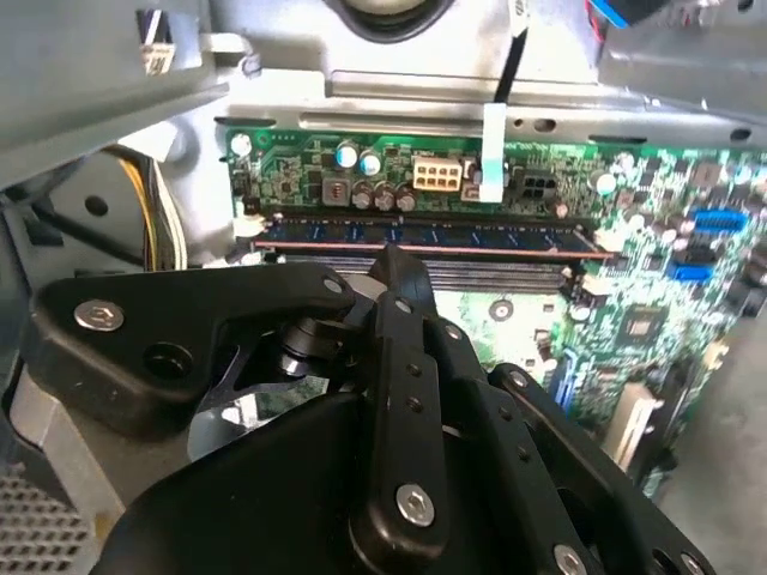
**Question:** How wide does the hand have to open to take the white connector at pixel 438,176? (in millimeters) No need to be exact. Write numbers in words.
**Answer:** Thirteen millimetres.

**Question:** What is the length of the white connector at pixel 438,176 at its widest or tallest, whichever is longer? (in millimeters) No need to be exact. Write numbers in words.
**Answer:** Nineteen millimetres.

**Question:** Could you figure out which of the long thin ram stick at pixel 420,237 and the green motherboard at pixel 623,240 is farther away?
**Answer:** The green motherboard.

**Question:** What distance separates the white connector at pixel 438,176 from the long thin ram stick at pixel 420,237? (in millimeters) No need to be exact. Write numbers in words.
**Answer:** Twenty-six millimetres.

**Question:** What's the depth of the white connector at pixel 438,176 in this frame? (in millimeters) No need to be exact. Write numbers in words.
**Answer:** One hundred eighty-six millimetres.

